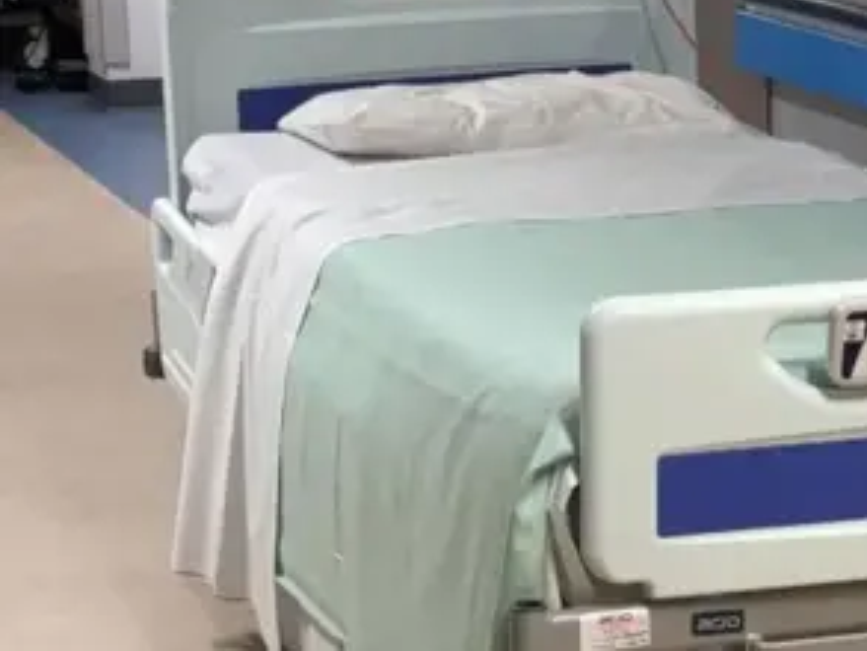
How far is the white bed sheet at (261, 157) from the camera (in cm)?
337.3
